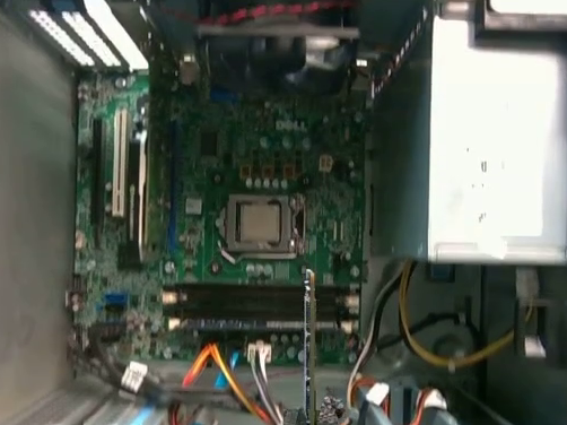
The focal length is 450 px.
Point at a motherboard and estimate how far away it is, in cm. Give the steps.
Position in the image: (217, 196)
Edges: (77, 204), (364, 219)
Size in pixels = √((364 - 77)² + (219 - 204)²) = 287 px
Real size ≈ 24.2 cm
Depth = focal length · real size / size in pixels = 450 · 24.2 / 287 = 37.9 cm
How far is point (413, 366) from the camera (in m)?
0.39
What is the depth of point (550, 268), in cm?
27.0
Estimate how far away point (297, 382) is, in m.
0.39
